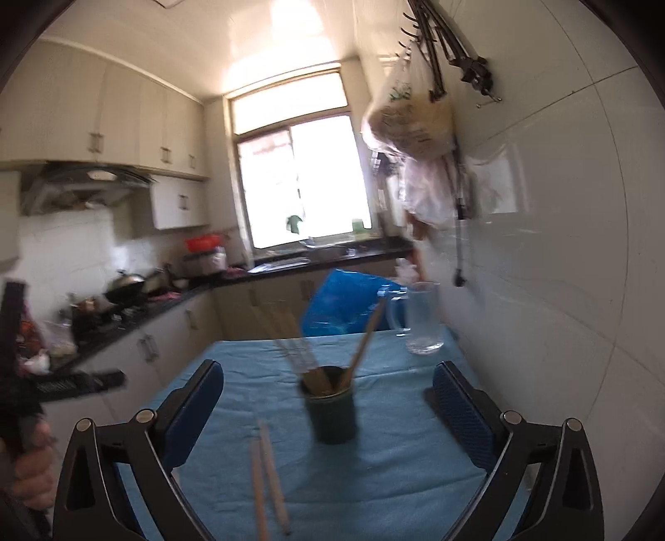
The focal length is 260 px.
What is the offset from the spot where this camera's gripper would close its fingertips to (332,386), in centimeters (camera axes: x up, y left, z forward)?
(-11.3, -0.6, 23.9)

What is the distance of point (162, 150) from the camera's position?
4.602 ft

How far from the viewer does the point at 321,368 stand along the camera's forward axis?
378 mm

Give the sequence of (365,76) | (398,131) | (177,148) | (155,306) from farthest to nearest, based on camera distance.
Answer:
(365,76)
(177,148)
(155,306)
(398,131)

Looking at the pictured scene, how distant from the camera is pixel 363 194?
81.23 inches

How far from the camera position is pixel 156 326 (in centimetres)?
115.1

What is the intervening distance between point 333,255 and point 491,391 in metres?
1.376

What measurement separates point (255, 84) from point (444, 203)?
232.3 cm

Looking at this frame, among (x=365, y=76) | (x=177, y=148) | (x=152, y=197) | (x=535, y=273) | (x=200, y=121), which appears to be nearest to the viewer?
(x=535, y=273)

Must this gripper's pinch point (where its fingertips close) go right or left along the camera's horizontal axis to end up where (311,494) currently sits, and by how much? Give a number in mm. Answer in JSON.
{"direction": "left", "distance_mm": 21}

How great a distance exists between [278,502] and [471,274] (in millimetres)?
697

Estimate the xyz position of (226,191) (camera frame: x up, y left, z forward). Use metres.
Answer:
(0.890, 0.937, 2.113)

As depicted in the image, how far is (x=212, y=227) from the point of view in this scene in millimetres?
2206

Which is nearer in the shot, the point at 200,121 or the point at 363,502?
the point at 363,502

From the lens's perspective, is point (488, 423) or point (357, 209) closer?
point (488, 423)

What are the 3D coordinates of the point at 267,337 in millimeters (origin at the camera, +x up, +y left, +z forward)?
(-359, 442, 1804)

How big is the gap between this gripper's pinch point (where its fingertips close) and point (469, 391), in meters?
0.072

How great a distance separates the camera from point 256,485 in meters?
0.261

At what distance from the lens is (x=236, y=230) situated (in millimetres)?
2193

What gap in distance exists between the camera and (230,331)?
6.049ft

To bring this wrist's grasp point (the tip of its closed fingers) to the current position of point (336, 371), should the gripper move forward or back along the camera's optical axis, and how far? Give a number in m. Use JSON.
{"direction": "forward", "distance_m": 0.242}

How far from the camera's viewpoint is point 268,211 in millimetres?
2237

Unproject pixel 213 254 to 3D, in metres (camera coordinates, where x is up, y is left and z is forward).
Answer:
(0.248, 0.837, 1.731)

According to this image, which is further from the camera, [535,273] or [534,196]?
[535,273]

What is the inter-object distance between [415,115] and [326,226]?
172.4cm

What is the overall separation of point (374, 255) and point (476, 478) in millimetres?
1419

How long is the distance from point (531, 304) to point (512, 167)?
0.821 feet
